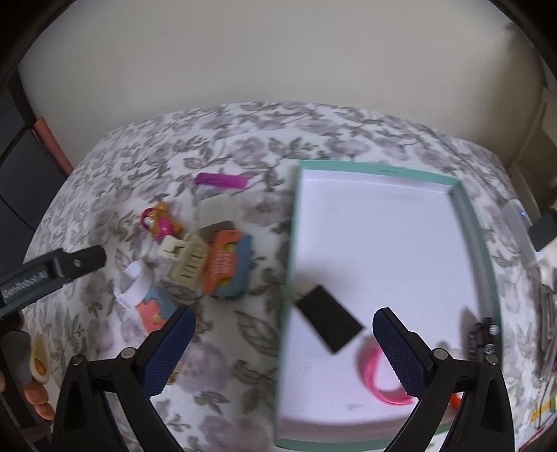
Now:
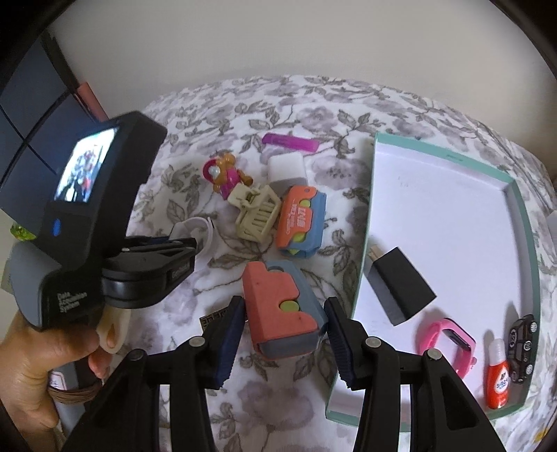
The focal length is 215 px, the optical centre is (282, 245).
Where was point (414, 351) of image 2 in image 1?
[358, 376]
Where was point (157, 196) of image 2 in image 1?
[106, 245]
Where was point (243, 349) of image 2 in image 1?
[194, 388]
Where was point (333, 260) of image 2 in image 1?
[264, 298]
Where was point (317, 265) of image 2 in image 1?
[249, 305]
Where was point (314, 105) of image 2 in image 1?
[245, 136]
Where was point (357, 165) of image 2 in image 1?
[286, 197]
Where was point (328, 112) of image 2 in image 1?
[259, 142]
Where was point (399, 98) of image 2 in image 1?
[333, 115]
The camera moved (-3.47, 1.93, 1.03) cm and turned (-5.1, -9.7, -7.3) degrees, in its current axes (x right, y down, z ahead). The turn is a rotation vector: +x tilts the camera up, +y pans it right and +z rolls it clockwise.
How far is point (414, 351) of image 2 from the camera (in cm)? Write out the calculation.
Same point in image 1: (358, 376)
Lens distortion: too large to triangulate
Estimated depth ≈ 13.9 cm
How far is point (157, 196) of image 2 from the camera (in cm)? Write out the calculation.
Same point in image 1: (106, 245)
Lens distortion: too large to triangulate
Estimated depth ≈ 28.3 cm
